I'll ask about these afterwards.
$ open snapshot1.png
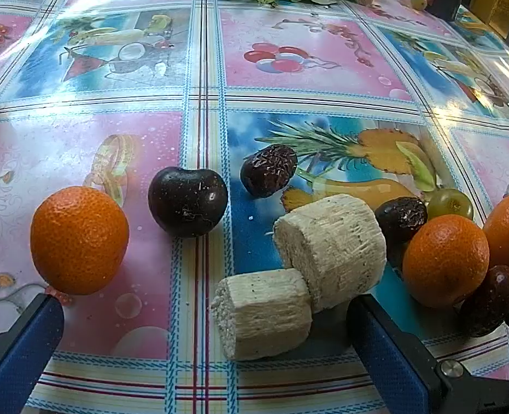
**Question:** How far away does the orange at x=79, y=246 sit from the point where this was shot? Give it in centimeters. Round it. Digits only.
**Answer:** 9

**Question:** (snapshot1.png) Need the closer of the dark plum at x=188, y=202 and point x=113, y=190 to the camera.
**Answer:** dark plum at x=188, y=202

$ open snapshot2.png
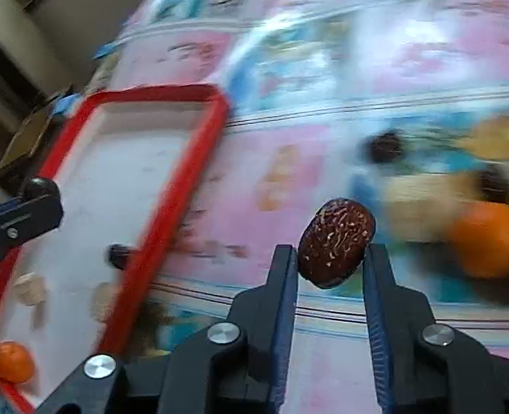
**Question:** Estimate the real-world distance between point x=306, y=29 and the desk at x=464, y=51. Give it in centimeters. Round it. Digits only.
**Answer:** 17

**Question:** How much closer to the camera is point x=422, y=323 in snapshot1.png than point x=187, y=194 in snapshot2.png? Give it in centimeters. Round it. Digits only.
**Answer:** 17

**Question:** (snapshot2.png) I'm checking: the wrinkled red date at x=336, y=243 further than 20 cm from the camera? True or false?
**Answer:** false

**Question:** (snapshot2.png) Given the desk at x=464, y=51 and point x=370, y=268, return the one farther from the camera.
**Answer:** desk at x=464, y=51

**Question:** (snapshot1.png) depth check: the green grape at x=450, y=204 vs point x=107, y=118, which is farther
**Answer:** point x=107, y=118

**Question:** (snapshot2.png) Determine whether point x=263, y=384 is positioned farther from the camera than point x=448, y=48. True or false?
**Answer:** false

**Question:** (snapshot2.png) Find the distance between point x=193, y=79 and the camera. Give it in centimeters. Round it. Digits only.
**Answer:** 41

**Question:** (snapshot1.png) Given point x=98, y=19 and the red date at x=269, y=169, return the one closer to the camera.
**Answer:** red date at x=269, y=169

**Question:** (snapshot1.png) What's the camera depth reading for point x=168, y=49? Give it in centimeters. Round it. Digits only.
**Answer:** 20

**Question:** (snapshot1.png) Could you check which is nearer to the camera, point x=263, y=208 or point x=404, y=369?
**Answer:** point x=404, y=369

